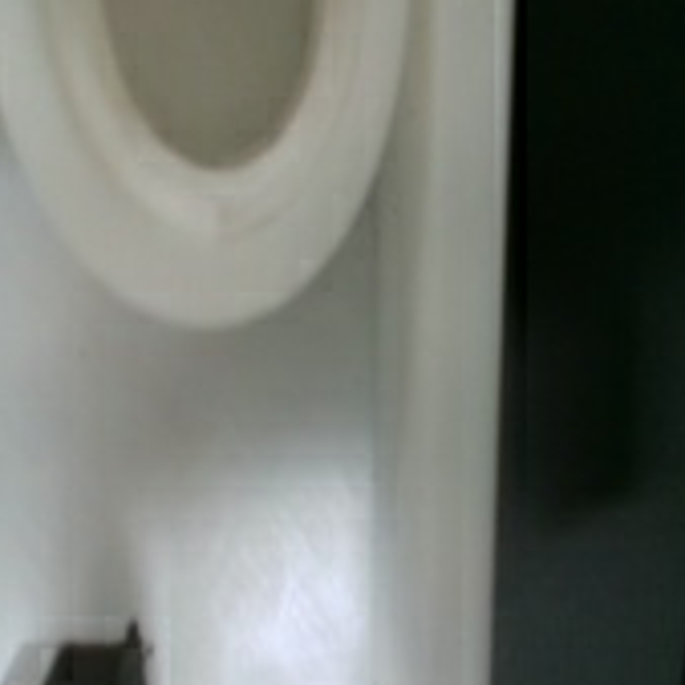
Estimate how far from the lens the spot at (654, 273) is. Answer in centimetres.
about 10.6 centimeters

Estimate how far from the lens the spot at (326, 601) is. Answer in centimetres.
about 10.9 centimeters

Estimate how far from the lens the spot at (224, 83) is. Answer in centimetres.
about 9.5 centimeters

